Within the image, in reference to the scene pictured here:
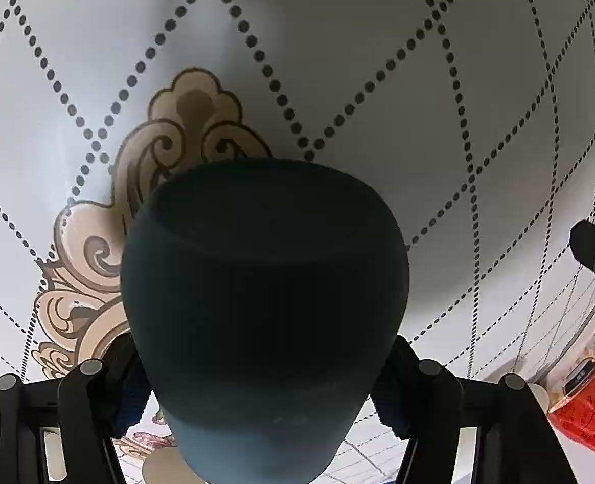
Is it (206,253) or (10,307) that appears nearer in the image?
(206,253)

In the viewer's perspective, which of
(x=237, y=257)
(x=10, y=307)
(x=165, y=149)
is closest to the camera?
(x=237, y=257)

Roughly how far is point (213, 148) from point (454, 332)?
18.5 centimetres

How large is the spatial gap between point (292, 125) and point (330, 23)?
0.125ft

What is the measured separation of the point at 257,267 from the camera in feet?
0.217

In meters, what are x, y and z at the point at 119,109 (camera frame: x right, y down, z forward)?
(-0.060, -0.045, 0.088)

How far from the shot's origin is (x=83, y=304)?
0.133 metres

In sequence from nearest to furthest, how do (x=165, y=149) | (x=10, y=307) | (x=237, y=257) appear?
1. (x=237, y=257)
2. (x=165, y=149)
3. (x=10, y=307)

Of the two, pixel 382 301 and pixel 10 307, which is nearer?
pixel 382 301

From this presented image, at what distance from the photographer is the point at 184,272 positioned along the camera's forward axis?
0.221 ft

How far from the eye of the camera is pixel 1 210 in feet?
0.317

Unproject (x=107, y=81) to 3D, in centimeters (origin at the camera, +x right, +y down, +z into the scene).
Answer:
(-6.3, -5.4, 8.2)

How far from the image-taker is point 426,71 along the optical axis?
9.7cm

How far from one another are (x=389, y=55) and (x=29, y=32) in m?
0.131

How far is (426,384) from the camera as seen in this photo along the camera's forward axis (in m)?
0.078

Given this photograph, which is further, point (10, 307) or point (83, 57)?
point (10, 307)

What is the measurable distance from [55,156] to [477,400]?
0.165m

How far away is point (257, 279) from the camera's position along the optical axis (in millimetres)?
66

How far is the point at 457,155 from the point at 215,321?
113 millimetres

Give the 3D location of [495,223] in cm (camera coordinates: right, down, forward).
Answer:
(10.5, -0.8, 14.2)

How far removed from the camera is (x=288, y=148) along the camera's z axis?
0.107 meters

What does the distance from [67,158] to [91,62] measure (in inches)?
1.50

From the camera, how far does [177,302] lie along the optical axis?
0.068 meters
